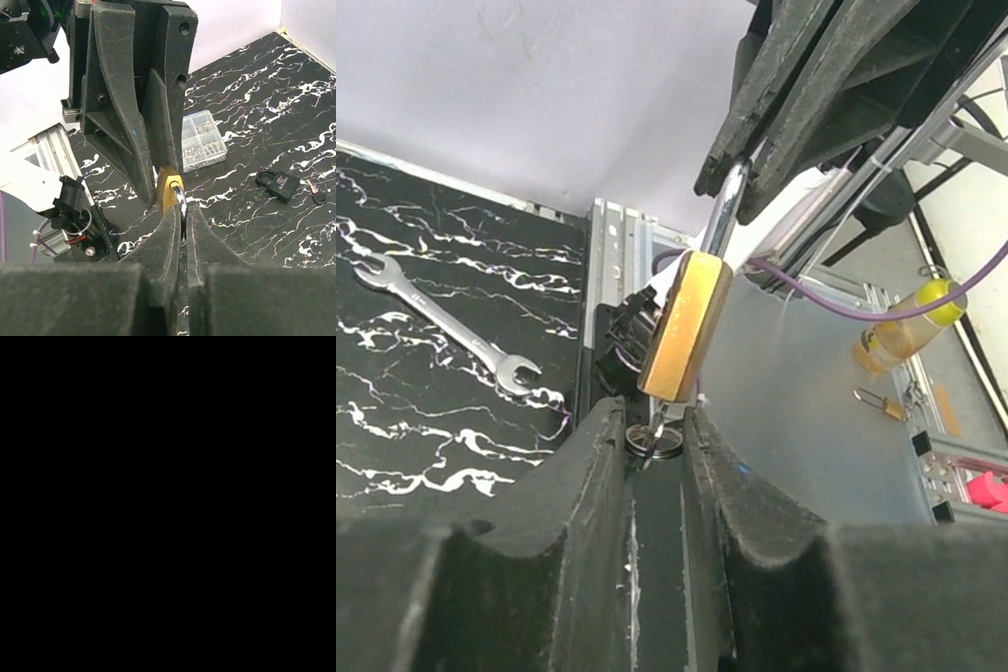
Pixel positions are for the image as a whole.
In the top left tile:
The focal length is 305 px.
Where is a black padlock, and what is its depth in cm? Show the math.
Pixel: (277, 184)
Edges: (260, 171), (294, 192)
Size in the image = sqrt((294 - 260)^2 + (192 - 171)^2) = 40 px
Real size: about 8.8 cm
Distance from the camera = focal length * real size / size in the image = 305 * 8.8 / 40 = 67.1 cm
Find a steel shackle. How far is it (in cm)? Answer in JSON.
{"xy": [177, 191], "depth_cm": 15.8}
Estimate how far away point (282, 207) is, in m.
0.632
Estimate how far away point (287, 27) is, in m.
0.920
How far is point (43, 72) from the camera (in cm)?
71.3
